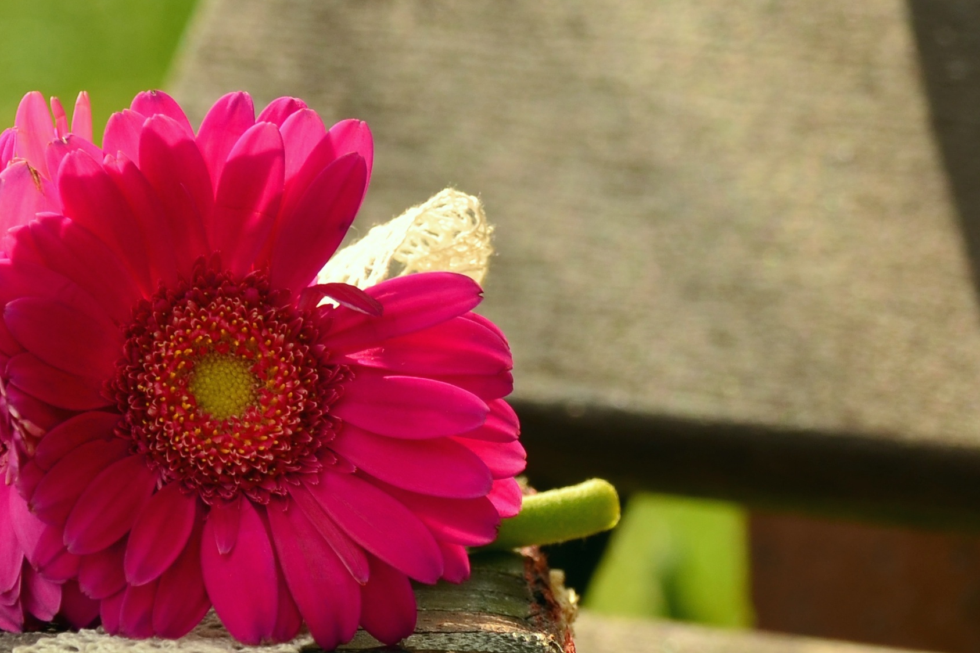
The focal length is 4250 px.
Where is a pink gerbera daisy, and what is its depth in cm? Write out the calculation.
Position in the image: (246, 381)
Edges: (85, 146), (412, 627)
Size in the image = √((412 - 85)² + (627 - 146)²) = 582 px
Physical size ≈ 10.1 cm
Distance = focal length × physical size / size in the image = 4250 × 10.1 / 582 = 73.8 cm
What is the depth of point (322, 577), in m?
0.730
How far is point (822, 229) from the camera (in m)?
1.110
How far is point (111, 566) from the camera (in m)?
0.743
